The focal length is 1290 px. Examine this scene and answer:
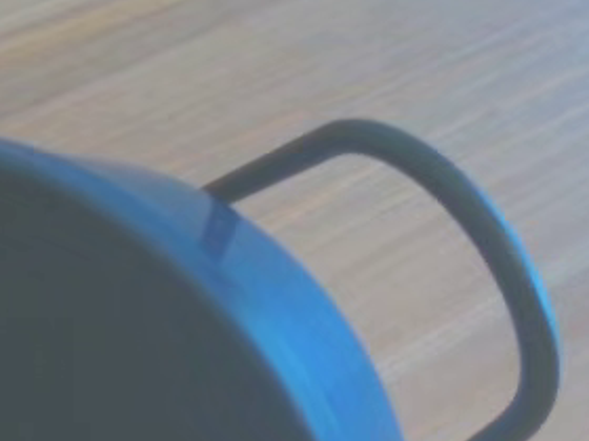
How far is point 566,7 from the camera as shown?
1.160 feet

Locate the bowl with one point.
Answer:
(1, 393)

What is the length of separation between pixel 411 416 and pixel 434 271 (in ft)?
0.117

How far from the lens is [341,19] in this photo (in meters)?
0.326

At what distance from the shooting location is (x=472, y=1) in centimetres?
34.3

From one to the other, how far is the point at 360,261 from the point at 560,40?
0.297 feet

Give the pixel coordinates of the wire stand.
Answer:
[526,311]

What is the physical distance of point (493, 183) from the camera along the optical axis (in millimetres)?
326

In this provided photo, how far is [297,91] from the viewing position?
1.032 ft

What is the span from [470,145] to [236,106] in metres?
0.061

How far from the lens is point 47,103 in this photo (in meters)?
0.289

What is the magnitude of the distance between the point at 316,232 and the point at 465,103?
5.7 centimetres

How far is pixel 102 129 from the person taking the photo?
29.2 cm

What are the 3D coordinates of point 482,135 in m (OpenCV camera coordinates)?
(0.047, -0.022, 0.330)

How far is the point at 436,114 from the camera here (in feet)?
1.073

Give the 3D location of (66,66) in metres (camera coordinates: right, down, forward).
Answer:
(-0.053, -0.036, 0.294)
